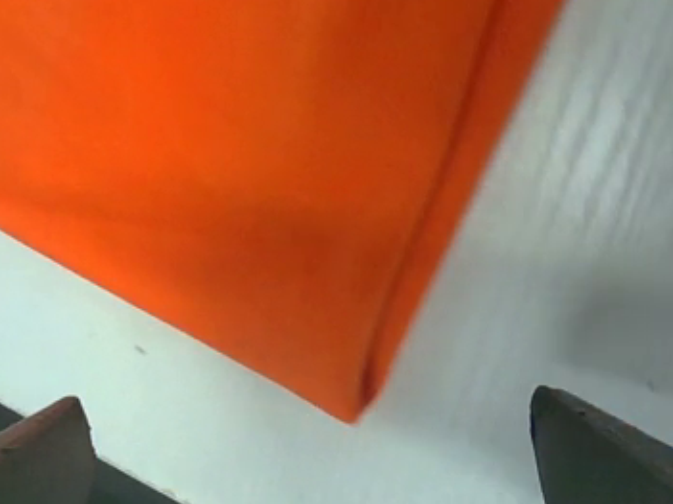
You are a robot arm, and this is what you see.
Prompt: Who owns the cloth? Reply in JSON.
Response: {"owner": null, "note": "can't tell from the photo"}

Prompt: Tell me how much farther the gripper must advance to line up with the orange cloth at pixel (146,79). I need it in inches.
Response: Approximately 3.3 inches.

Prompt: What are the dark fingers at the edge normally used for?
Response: Gripping objects

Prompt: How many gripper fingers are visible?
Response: Two

Prompt: lateral delta fingertips to the orange cloth at pixel (146,79)
I need it in inches.
Response: 1.6 inches to the left.

